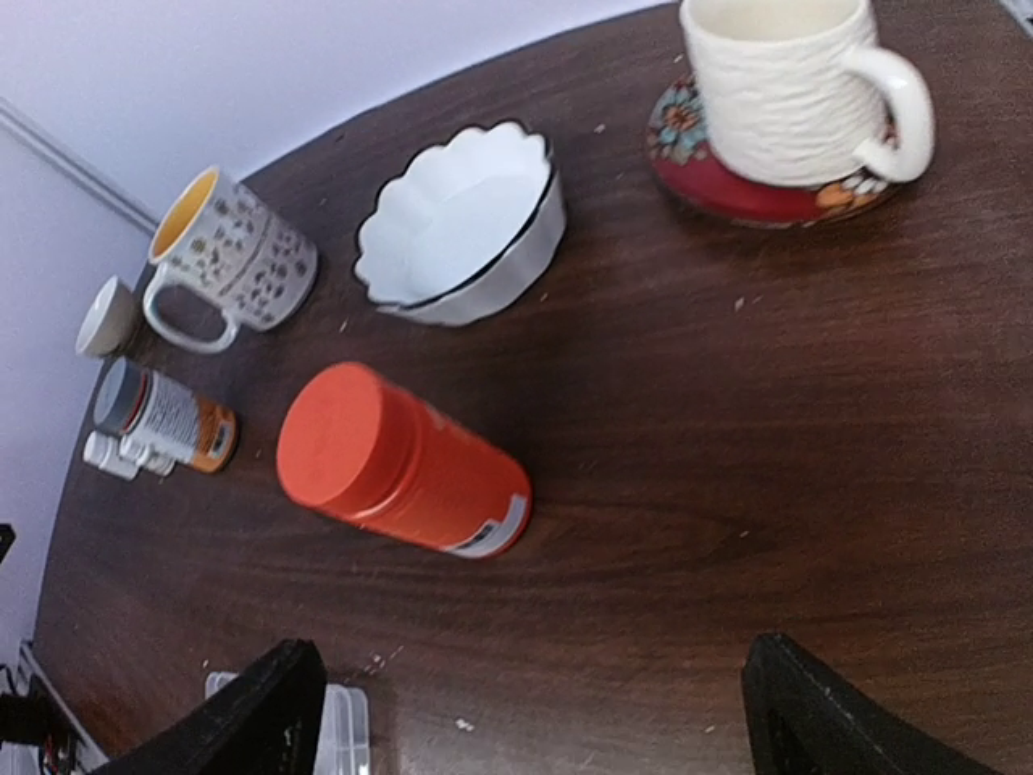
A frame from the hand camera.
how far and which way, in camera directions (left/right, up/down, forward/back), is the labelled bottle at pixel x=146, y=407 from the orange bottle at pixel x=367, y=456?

21.3 cm left; 0.6 cm up; 15.4 cm forward.

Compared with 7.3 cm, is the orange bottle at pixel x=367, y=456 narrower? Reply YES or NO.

YES.

